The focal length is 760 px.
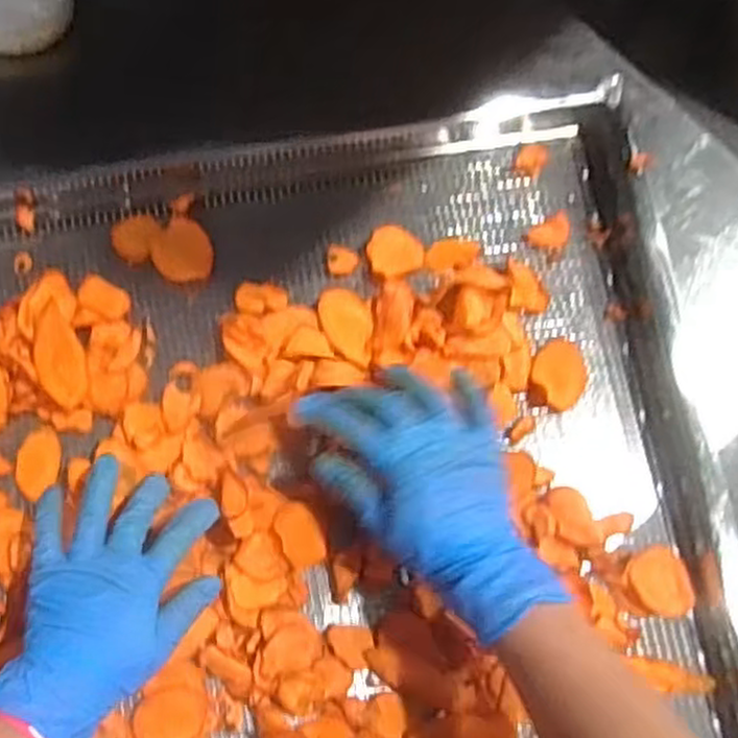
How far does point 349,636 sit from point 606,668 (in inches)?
6.75

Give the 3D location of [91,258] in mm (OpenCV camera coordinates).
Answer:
(-224, -84, 607)

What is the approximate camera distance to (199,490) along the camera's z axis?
0.54 meters

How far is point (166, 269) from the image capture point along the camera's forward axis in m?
0.60

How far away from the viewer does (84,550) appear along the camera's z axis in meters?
0.45

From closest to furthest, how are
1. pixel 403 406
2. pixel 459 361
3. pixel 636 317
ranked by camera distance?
pixel 403 406 → pixel 459 361 → pixel 636 317

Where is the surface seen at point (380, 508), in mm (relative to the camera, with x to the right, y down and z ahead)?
(5, 93, 492)

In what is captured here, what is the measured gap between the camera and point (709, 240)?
735 millimetres

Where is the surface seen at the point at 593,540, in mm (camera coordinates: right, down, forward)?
(153, 129, 575)

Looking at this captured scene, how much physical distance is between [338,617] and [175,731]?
14.2cm

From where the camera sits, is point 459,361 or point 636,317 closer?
point 459,361

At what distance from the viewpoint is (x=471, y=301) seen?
61.2 cm

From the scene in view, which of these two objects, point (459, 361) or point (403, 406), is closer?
point (403, 406)

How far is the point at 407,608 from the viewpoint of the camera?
53.9 cm

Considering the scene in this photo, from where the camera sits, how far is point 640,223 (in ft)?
2.23

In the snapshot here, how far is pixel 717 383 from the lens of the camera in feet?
2.29

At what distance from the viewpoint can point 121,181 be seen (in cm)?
63.9

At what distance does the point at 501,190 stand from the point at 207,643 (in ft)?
1.41

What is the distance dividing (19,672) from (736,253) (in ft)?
2.11

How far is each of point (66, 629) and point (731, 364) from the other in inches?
22.13

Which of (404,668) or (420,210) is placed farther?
(420,210)

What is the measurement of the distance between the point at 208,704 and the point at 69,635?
0.13 m

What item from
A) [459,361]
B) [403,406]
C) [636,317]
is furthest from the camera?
[636,317]
